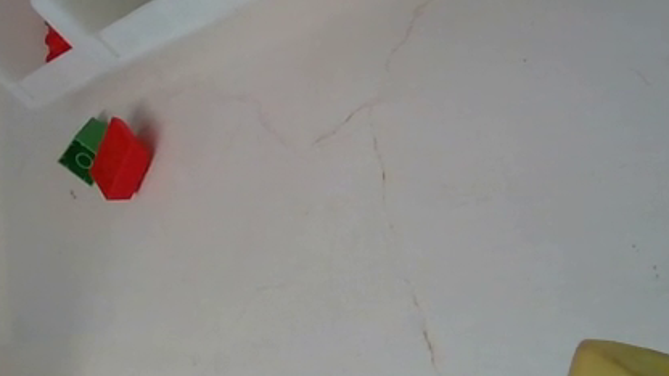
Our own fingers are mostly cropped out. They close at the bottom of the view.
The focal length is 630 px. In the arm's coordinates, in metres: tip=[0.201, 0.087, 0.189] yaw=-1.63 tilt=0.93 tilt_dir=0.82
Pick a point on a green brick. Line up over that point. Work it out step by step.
Green brick: pixel (82, 150)
Going straight down, the gripper lands at: (628, 264)
Gap right in the picture: about -0.342 m
Gap up in the picture: about 0.052 m
Picture right, in the arm's axes = (cos(yaw), sin(yaw)) = (cos(-1.63), sin(-1.63)) = (-0.059, -0.998)
Picture up, in the arm's axes = (-sin(yaw), cos(yaw)) = (0.998, -0.059)
Move = gap right * picture right + gap up * picture up = -0.342 * (-0.059, -0.998) + 0.052 * (0.998, -0.059) = (0.072, 0.338) m
New position = tip + move = (0.201, 0.087) + (0.072, 0.338) = (0.273, 0.425) m
Length of the move = sqrt(0.072^2 + 0.338^2) = 0.346 m
Lined up before moving (within 0.02 m)? 0.346 >= 0.02, so no
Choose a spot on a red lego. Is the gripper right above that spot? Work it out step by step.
Red lego: pixel (123, 161)
Going straight down, the gripper lands at: (628, 264)
Gap right in the picture: about -0.288 m
Gap up in the picture: about 0.042 m
Picture right, in the arm's axes = (cos(yaw), sin(yaw)) = (cos(-1.63), sin(-1.63)) = (-0.059, -0.998)
Picture up, in the arm's axes = (-sin(yaw), cos(yaw)) = (0.998, -0.059)
Move = gap right * picture right + gap up * picture up = -0.288 * (-0.059, -0.998) + 0.042 * (0.998, -0.059) = (0.059, 0.285) m
New position = tip + move = (0.201, 0.087) + (0.059, 0.285) = (0.260, 0.372) m
Length of the move = sqrt(0.059^2 + 0.285^2) = 0.291 m
Lined up (within 0.02 m)? 0.291 >= 0.02, so no
